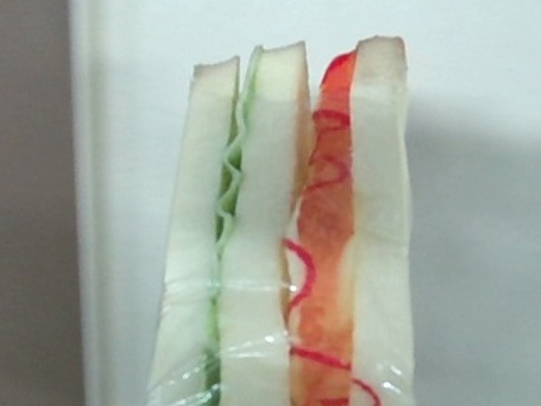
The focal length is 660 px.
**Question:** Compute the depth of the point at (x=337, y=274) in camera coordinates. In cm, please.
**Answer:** 10.8 cm

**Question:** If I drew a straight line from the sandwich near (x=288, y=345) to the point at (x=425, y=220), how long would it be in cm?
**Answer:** 17.7 cm

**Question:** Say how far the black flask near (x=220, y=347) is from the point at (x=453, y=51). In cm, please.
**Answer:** There isn't a black flask in this view.

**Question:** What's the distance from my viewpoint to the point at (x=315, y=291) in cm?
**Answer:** 10.7 cm

